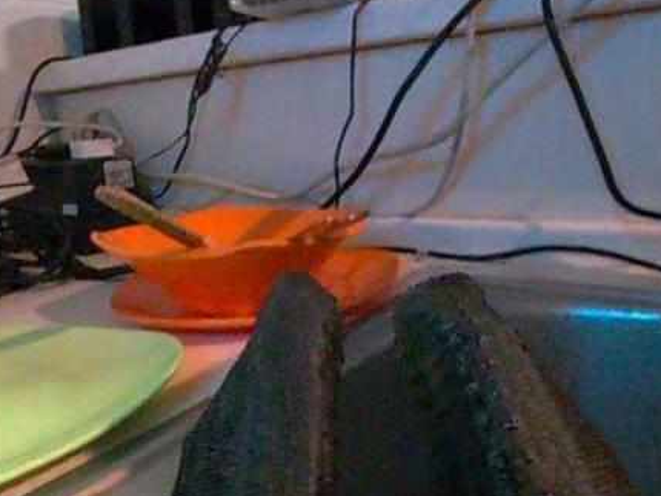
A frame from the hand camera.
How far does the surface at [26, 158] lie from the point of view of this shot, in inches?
28
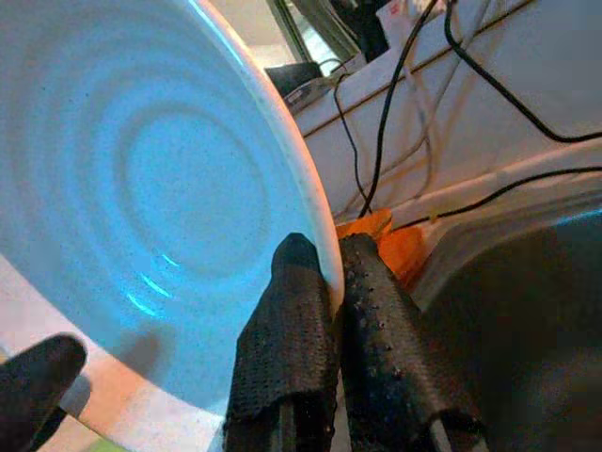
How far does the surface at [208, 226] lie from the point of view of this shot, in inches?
6
